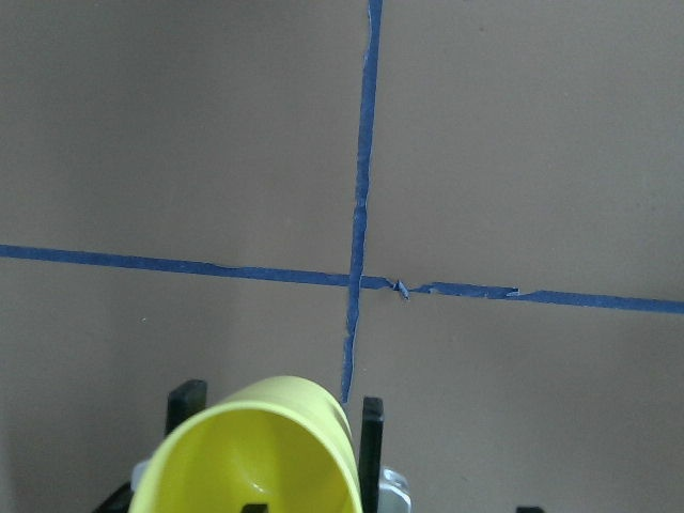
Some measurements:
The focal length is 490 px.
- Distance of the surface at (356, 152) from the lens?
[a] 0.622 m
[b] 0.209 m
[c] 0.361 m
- [c]
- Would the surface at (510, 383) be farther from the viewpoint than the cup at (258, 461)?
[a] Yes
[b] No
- [a]
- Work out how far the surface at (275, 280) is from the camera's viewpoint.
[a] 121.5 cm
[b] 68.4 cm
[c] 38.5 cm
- [c]
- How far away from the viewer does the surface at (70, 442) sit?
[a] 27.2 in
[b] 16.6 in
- [b]
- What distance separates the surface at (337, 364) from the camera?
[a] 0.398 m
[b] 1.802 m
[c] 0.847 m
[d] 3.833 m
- [a]
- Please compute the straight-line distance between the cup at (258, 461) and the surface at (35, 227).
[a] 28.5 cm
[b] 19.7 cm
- [a]
